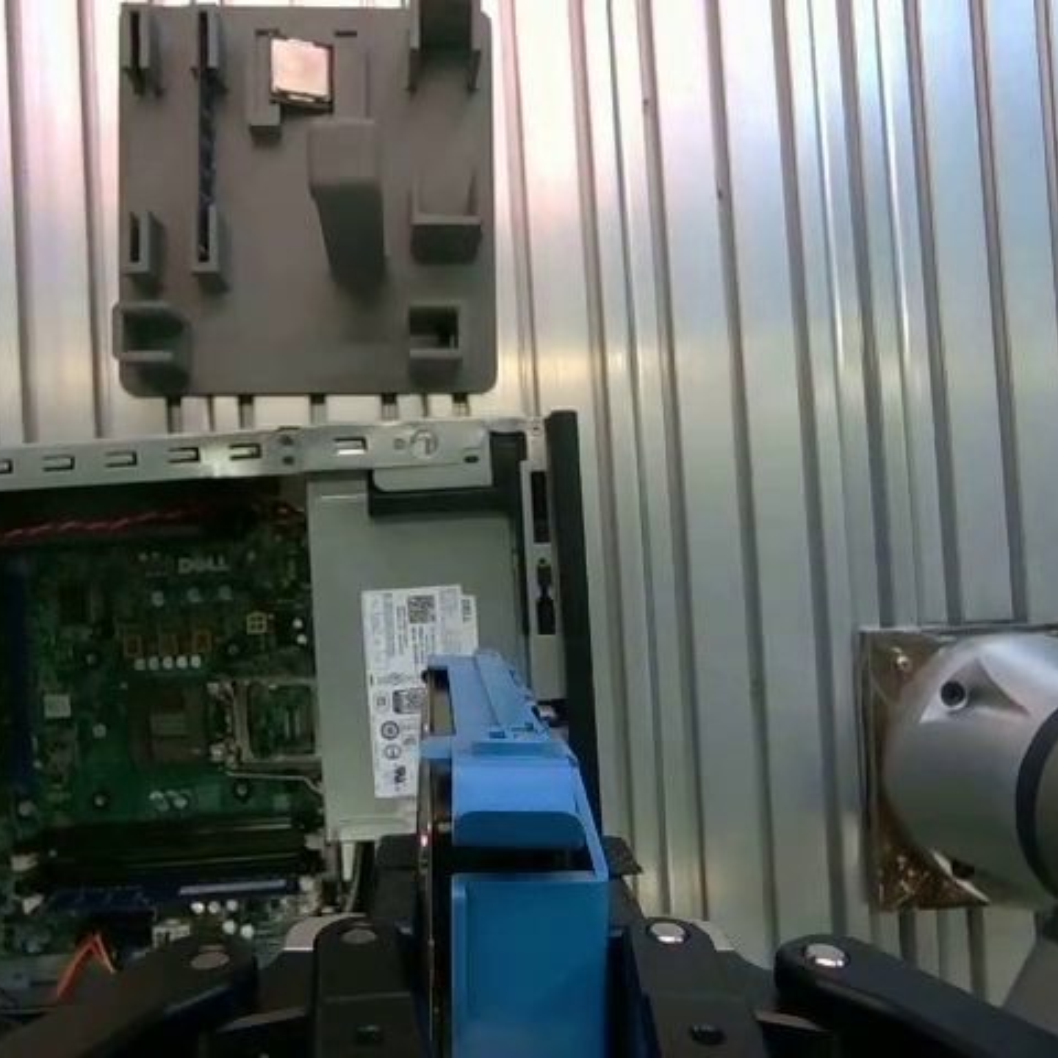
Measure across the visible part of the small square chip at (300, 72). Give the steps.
Actual size ≈ 3.4 cm
Endpoints: (270, 72), (331, 72)
Size in the image = 331 − 270 = 61 px
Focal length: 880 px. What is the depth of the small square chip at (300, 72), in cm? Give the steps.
Depth = focal length × actual size ÷ size in the image = 880 × 3.4 ÷ 61 = 49.0 cm
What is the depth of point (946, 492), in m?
0.50
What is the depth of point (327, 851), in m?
0.46
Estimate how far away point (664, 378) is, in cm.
50.1
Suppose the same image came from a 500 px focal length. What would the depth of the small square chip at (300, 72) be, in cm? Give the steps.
Depth = focal length × actual size ÷ size in the image = 500 × 3.4 ÷ 61 = 27.9 cm
